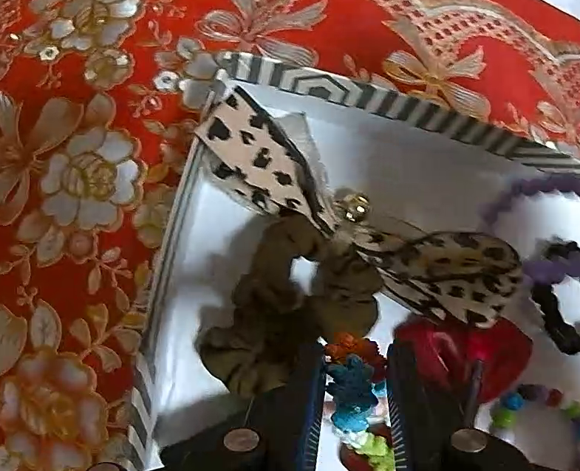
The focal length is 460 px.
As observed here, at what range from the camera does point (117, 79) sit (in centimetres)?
21.0

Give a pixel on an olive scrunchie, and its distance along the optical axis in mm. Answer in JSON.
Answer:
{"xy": [277, 310], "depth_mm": 168}

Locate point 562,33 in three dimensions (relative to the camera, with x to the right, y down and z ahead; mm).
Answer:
(217, -169, 296)

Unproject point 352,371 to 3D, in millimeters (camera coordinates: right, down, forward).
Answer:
(17, 40, 127)

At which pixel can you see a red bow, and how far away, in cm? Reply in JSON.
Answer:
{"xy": [469, 354], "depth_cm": 17.7}

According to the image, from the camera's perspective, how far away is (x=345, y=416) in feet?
0.41

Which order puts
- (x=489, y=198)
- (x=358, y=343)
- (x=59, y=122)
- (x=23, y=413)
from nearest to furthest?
(x=358, y=343), (x=23, y=413), (x=59, y=122), (x=489, y=198)

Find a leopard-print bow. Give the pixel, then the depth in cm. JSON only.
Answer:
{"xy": [456, 273], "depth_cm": 16.1}

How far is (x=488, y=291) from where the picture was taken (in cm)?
16.0

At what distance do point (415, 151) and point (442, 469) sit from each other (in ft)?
0.59

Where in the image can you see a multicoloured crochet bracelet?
(353, 398)

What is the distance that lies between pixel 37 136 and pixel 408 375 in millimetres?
195

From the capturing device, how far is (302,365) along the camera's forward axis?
0.11 m

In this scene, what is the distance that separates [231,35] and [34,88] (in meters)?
0.11

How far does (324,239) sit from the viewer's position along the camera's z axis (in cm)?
18.1

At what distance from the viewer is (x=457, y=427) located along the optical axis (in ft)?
0.26

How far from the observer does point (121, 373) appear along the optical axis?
172 millimetres

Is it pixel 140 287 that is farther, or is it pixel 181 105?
pixel 181 105

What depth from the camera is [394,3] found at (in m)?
0.26

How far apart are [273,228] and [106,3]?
0.17 m

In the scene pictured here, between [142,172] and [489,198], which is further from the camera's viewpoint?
[489,198]

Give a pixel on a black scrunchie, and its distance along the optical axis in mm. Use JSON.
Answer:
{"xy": [571, 302], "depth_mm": 216}
